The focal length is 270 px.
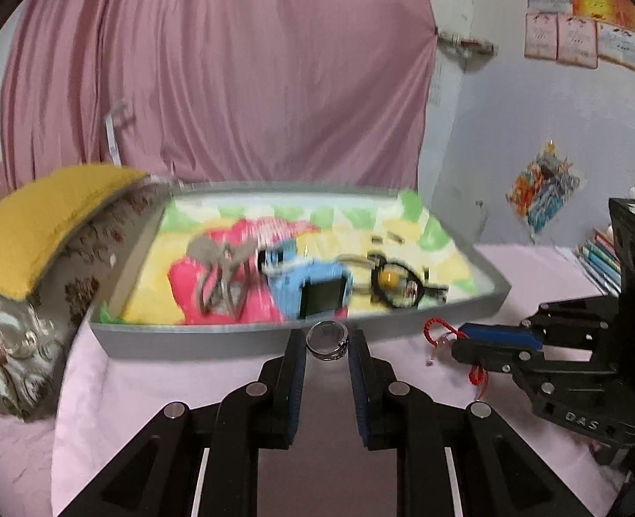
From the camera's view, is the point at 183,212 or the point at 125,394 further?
the point at 183,212

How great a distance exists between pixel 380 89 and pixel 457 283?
1.18 meters

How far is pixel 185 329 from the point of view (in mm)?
136

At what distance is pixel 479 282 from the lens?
9.98 inches

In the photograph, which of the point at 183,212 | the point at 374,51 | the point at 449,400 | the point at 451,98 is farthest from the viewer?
the point at 451,98

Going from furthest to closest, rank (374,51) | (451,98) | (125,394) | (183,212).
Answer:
(451,98)
(374,51)
(183,212)
(125,394)

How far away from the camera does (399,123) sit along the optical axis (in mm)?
1206

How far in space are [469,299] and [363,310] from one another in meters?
0.09

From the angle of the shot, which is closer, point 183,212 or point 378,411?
point 378,411

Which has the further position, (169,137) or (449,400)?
(169,137)

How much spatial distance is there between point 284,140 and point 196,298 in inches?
45.45

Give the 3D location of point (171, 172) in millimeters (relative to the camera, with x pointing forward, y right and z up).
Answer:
(1113, -699, 413)

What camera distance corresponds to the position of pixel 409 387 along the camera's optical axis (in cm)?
7.5

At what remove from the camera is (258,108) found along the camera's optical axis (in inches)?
41.56

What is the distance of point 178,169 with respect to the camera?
3.734ft

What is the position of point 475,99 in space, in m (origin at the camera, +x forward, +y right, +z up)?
(1.080, 0.832, 0.861)

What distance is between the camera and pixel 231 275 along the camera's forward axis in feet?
0.58

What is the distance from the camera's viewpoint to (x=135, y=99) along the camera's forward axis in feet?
2.88

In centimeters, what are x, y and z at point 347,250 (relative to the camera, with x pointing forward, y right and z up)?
(29.0, 3.2, 0.8)

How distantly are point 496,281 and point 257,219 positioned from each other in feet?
0.94

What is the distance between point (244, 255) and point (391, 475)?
16.7 cm

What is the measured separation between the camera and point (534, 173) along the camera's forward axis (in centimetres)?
82.2

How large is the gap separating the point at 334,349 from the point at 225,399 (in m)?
0.06
